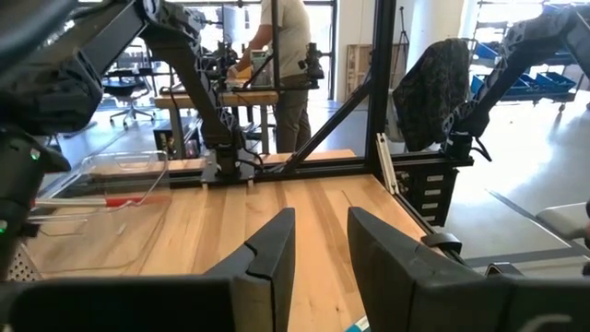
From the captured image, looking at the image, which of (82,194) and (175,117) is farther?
(175,117)

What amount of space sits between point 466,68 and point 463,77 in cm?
8.2

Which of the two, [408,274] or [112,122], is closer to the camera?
[408,274]

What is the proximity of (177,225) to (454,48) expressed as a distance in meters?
2.155

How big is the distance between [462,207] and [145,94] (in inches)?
147.45

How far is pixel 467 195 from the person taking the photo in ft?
7.918

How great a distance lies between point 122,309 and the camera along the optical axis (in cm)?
3.6

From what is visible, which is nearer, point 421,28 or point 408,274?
point 408,274

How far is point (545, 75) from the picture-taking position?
4.216 m

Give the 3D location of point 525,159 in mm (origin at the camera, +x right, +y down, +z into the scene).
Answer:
(2386, -103, 3091)

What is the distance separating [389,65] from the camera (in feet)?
2.165

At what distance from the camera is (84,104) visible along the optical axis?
272mm

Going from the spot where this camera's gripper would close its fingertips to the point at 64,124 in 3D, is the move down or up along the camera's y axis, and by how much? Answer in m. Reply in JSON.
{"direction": "up", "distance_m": 0.058}

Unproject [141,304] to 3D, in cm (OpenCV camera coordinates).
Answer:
(-1.9, 1.6, 3.5)

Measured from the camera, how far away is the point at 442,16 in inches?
131.01

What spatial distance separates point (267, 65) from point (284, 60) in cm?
12.8

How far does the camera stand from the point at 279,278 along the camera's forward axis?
66 millimetres

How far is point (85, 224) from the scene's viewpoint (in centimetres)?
55.2

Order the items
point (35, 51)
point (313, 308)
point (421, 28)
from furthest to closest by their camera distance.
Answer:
point (421, 28)
point (313, 308)
point (35, 51)

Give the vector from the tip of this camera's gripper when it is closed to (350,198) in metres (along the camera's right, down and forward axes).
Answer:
(0.107, 0.046, 0.543)

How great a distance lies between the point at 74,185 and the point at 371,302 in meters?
0.810

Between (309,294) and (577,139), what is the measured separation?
15.348 ft

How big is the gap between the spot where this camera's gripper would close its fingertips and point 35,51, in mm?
343

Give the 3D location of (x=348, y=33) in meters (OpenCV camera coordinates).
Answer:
(0.714, -1.892, 4.161)

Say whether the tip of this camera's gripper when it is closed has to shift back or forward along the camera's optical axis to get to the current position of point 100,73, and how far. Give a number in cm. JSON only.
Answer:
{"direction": "forward", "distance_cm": 20.2}

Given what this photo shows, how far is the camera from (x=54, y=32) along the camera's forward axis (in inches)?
12.32

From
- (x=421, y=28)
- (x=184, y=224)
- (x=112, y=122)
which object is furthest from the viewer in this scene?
(x=112, y=122)
